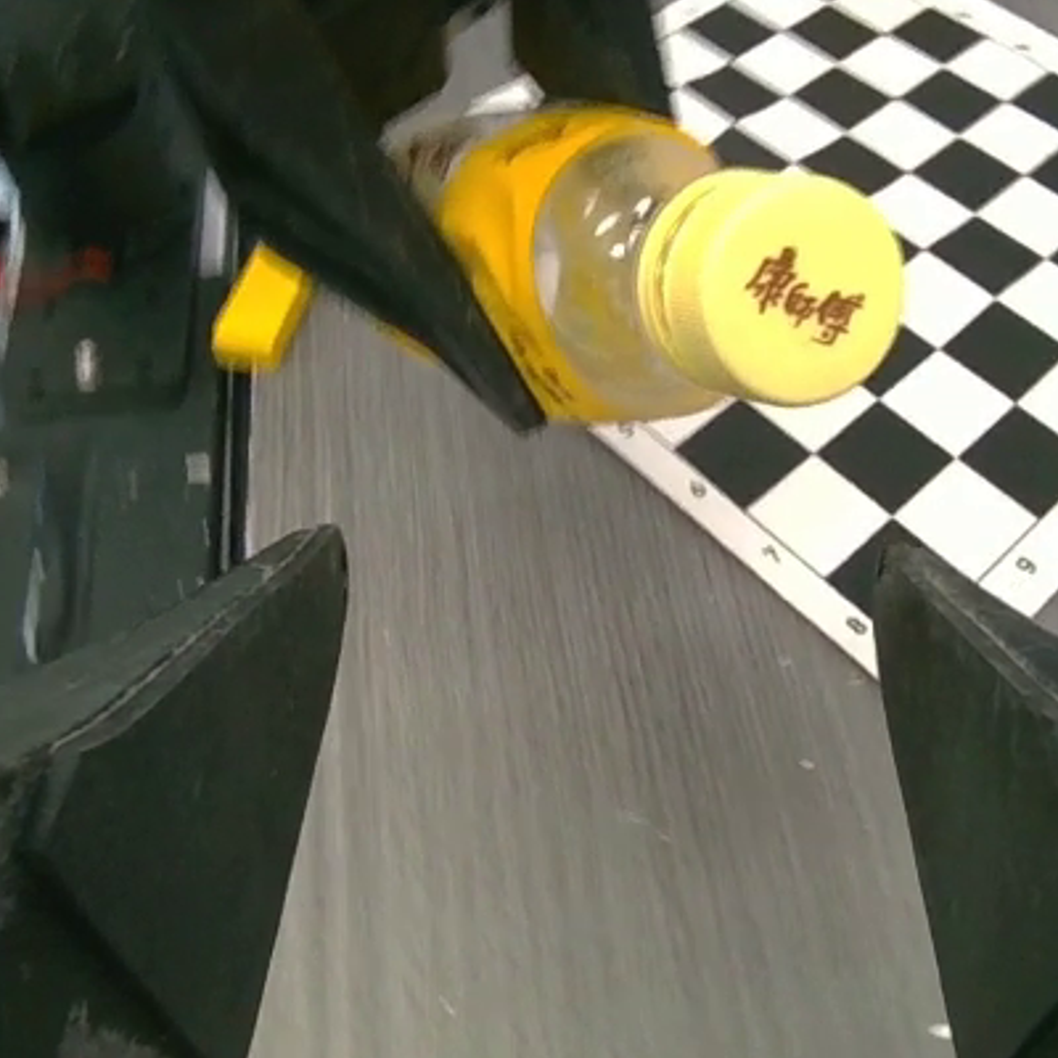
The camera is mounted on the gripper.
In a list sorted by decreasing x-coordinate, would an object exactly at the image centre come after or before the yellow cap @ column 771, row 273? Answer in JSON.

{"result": "after"}

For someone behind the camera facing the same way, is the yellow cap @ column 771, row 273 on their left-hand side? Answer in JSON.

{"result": "no"}

